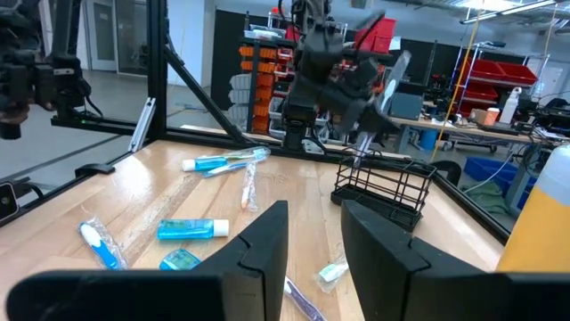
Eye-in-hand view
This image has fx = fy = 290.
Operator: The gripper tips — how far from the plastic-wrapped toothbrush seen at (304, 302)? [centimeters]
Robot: 22.7
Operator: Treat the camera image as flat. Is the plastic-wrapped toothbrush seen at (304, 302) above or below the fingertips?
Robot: below
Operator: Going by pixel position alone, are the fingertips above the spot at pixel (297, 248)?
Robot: yes
